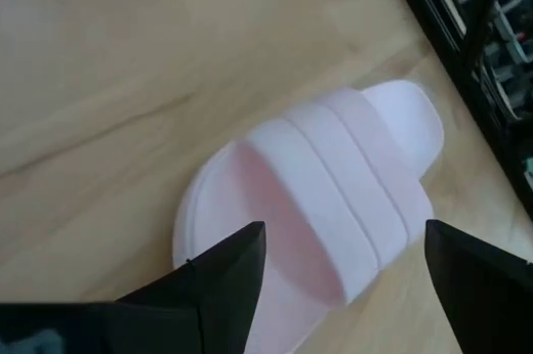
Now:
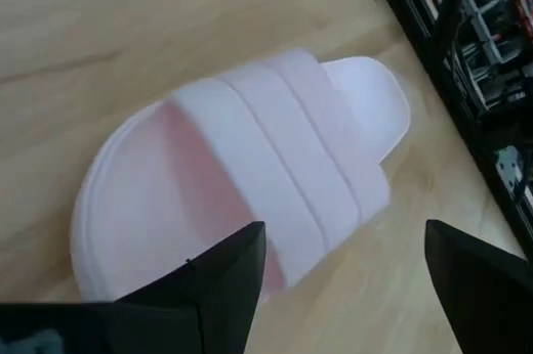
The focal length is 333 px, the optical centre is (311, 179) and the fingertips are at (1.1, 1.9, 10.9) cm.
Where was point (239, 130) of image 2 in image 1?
[304, 165]
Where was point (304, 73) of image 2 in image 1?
[355, 108]
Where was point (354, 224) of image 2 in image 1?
[403, 242]
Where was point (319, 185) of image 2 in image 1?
[371, 210]
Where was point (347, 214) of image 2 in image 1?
[396, 233]
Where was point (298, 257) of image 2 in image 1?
[356, 275]
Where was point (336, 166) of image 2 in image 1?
[386, 192]
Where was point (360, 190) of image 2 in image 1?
[405, 210]
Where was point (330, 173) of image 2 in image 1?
[381, 199]
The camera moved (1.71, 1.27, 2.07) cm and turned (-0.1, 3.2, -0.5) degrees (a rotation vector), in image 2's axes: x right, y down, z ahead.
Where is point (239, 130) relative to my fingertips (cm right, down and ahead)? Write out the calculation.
Same point in image 1: (304, 165)
Lens distortion: small
Corrected for the turn = (304, 165) rotated by (0.1, -3.2, 0.5) degrees = (285, 164)
Disparity in x = 285 - 239 = 46 px
Pixels from centre = 285 - 311 = -26 px
Depth = (focal length * move right - pixels from centre * move ahead) / disparity = (333 * 1.71 - (-26) * 2.07) / 46 = (569.43 - (-53.82)) / 46 = 623.25 / 46 = 13.5 cm
Right of the camera = (x - centre x) * depth / focal length = (239 - 311) * 13.5 / 333 = -2.9 cm
Down from the camera = (y - centre y) * depth / focal length = (130 - 179) * 13.5 / 333 = -2.0 cm
From the fingertips = (right, down, depth) - fingertips = (-2.9, -2.0, 13.5) - (1.1, 1.9, 10.9) = (-4.0, -3.9, 2.6) cm
Is that point where the fingertips would close? no
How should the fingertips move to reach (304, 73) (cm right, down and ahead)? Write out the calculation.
Same point in image 1: (355, 108)
Lens distortion: small
Corrected for the turn = (355, 108) rotated by (0.1, -3.2, 0.5) degrees = (337, 108)
Disparity in y = 108 - 73 = 35 px
Pixels from centre = 108 - 179 = -71 px
Depth = (focal length * move down - pixels from centre * move ahead) / disparity = (333 * 1.27 - (-71) * 2.07) / 35 = (422.91 - (-146.97)) / 35 = 569.88 / 35 = 16.3 cm
Right of the camera = (x - centre x) * depth / focal length = (304 - 311) * 16.3 / 333 = -0.3 cm
Down from the camera = (y - centre y) * depth / focal length = (73 - 179) * 16.3 / 333 = -5.2 cm
From the fingertips = (right, down, depth) - fingertips = (-0.3, -5.2, 16.3) - (1.1, 1.9, 10.9) = (-1.4, -7.1, 5.4) cm
Is that point where the fingertips would close? no
